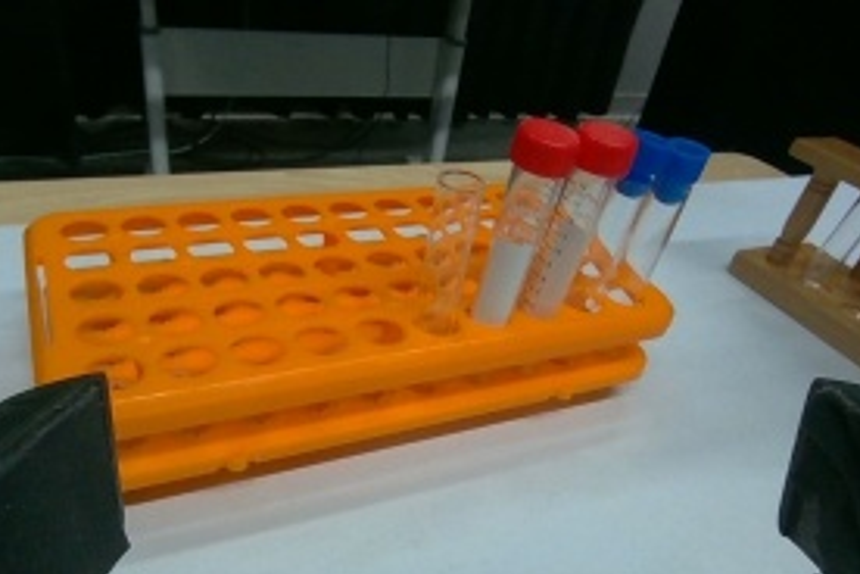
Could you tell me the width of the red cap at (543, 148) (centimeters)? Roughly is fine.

Approximately 2 centimeters

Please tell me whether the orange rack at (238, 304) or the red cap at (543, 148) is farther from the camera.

The orange rack

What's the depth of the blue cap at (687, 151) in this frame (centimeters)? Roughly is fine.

Approximately 25 centimeters

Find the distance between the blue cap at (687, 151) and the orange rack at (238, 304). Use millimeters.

Approximately 174 millimeters

